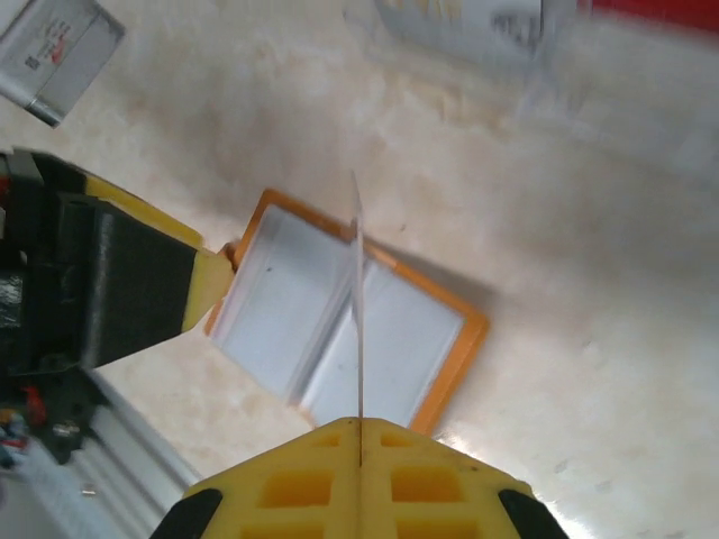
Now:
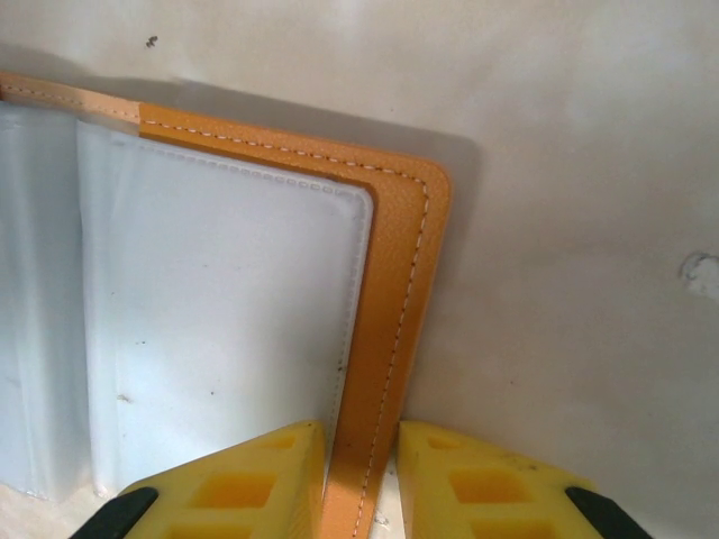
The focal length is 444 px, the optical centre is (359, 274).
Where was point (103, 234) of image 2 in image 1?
[365, 292]
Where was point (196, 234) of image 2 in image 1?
[406, 299]
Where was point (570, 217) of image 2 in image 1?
[545, 321]
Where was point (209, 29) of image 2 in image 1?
[428, 230]
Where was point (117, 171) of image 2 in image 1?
[381, 270]
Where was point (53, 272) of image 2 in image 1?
[341, 302]
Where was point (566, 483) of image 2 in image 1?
on the gripper
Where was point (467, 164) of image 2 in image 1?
[512, 296]
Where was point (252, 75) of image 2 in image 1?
[440, 249]
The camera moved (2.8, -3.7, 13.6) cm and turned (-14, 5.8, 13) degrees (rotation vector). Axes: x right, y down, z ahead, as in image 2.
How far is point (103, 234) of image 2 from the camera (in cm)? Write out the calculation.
In image 1: (365, 292)
Lens distortion: small
Without the rotation = (365, 292) rotated by (14, -5.8, -13) degrees = (311, 186)
Disparity in x = 311 - 103 = 208 px
Pixels from centre = 311 - 359 = -48 px
Depth = (focal length × move right - pixels from centre × move ahead) / disparity = (444 × 2.8 - (-48) × 13.6) / 208 = (1243.2 - (-652.8)) / 208 = 1896 / 208 = 9.1 cm
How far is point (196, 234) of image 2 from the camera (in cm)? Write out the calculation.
In image 1: (406, 299)
Lens distortion: small
Without the rotation = (406, 299) rotated by (14, -5.8, -13) degrees = (354, 184)
Disparity in x = 354 - 196 = 158 px
Pixels from centre = 354 - 359 = -5 px
Depth = (focal length × move right - pixels from centre × move ahead) / disparity = (444 × 2.8 - (-5) × 13.6) / 158 = (1243.2 - (-68)) / 158 = 1311.2 / 158 = 8.3 cm
